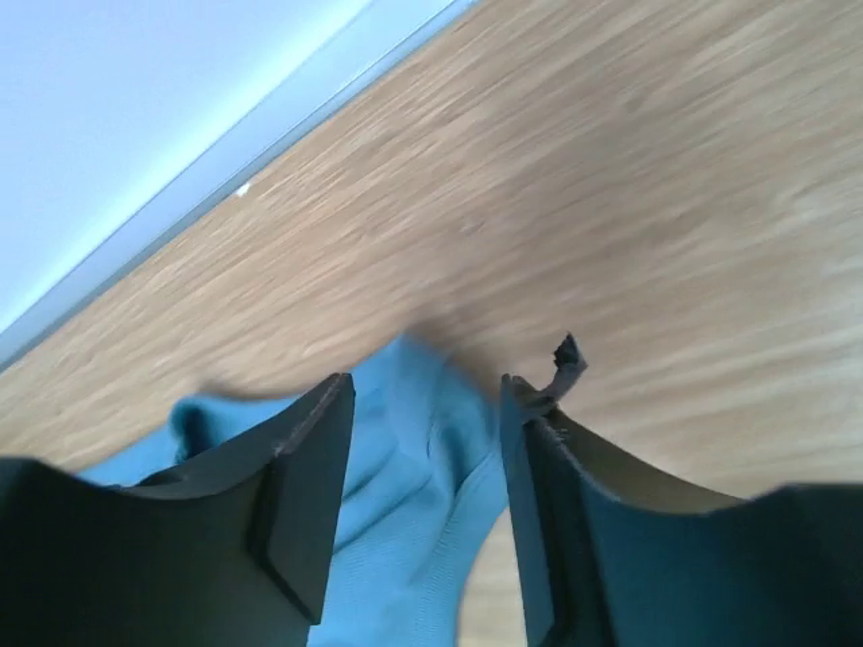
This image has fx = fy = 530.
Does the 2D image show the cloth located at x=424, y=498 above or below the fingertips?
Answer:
Below.
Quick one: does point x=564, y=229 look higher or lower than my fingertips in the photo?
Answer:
Higher.
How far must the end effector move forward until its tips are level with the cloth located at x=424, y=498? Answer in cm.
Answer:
0.6cm.
